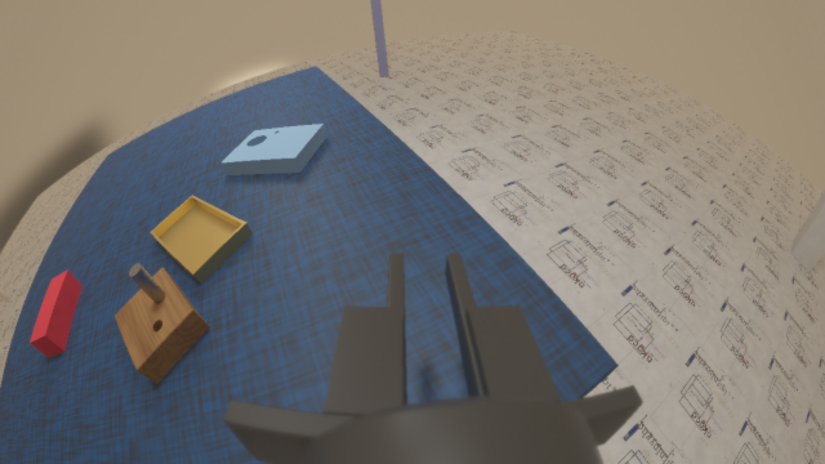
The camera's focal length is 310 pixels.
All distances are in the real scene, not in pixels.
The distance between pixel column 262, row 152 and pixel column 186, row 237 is 5 inches.
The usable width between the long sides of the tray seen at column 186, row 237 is 2 inches.
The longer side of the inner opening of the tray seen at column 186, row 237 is 4 inches.
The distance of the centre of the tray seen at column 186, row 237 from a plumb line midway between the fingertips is 9 inches.
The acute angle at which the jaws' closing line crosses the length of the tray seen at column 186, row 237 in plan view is 29 degrees.
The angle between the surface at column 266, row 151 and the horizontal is 2 degrees.
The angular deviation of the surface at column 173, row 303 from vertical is 90 degrees.
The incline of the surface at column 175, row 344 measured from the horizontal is 90 degrees.
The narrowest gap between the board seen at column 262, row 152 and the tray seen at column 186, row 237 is 2 inches.
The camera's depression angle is 44 degrees.
